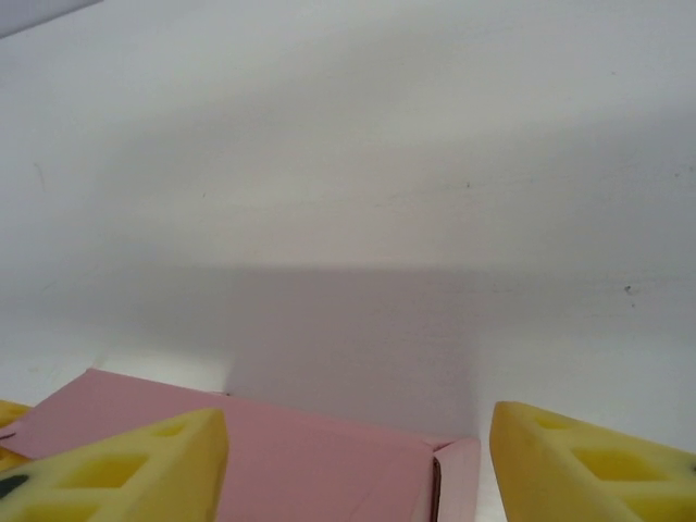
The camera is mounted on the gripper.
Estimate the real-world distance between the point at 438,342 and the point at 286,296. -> 3.9 in
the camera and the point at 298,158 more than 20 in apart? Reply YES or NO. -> NO
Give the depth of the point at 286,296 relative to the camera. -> 10.4 in
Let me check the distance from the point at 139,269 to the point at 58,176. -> 6.3 in
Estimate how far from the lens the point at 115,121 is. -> 15.1 in
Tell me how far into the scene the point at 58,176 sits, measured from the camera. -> 15.5 in
